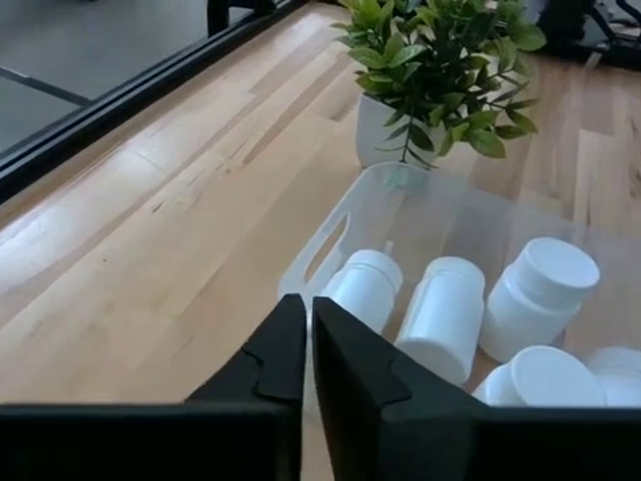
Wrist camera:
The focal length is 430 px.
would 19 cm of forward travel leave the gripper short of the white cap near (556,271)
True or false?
false

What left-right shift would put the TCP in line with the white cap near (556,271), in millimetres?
135 mm right

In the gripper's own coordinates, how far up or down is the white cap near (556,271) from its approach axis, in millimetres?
33 mm down

